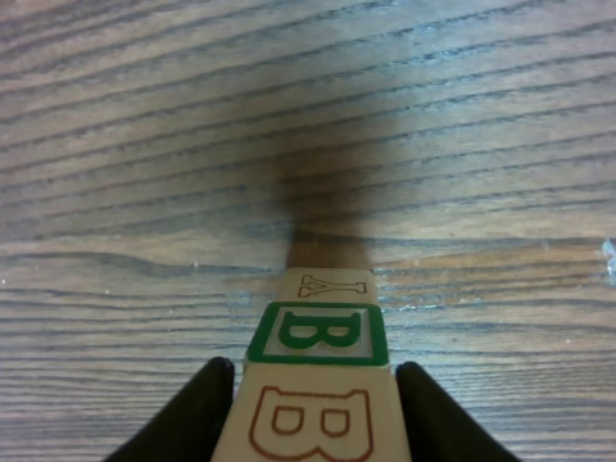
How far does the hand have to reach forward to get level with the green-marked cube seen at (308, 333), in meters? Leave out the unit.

0.007

